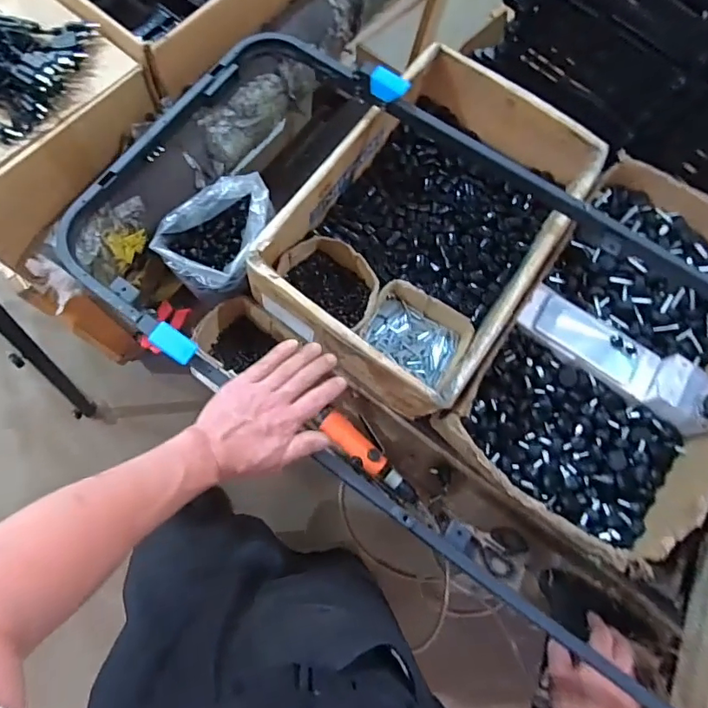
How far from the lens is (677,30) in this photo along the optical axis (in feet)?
4.171

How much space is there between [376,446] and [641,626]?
46.0cm

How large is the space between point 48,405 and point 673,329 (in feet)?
5.009

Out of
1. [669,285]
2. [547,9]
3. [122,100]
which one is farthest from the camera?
[547,9]

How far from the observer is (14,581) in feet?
1.155

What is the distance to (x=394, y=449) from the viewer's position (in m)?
0.863

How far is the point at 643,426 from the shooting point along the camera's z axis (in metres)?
0.802

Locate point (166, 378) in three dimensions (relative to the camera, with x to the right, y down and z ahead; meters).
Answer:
(-0.557, 0.057, 1.475)

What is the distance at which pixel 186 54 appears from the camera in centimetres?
68.4

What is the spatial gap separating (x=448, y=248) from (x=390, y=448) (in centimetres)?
35.3

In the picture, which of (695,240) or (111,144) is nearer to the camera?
(111,144)

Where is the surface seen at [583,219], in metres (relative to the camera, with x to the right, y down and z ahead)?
(0.319, -0.196, 0.697)

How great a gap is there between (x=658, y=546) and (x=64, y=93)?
99.3 cm

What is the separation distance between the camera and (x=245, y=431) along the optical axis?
1.824ft

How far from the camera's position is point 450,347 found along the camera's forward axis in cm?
83.2

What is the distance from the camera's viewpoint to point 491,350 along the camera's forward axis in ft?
2.346

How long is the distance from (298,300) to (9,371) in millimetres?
1209

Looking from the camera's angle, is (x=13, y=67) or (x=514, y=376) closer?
(x=13, y=67)

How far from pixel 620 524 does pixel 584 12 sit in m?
1.405

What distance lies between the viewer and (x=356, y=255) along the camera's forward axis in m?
0.797

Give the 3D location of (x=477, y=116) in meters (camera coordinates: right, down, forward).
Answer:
(0.229, -0.448, 0.885)

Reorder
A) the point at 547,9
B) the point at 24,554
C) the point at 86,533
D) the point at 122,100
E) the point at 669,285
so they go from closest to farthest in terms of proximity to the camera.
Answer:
the point at 24,554 < the point at 86,533 < the point at 122,100 < the point at 669,285 < the point at 547,9
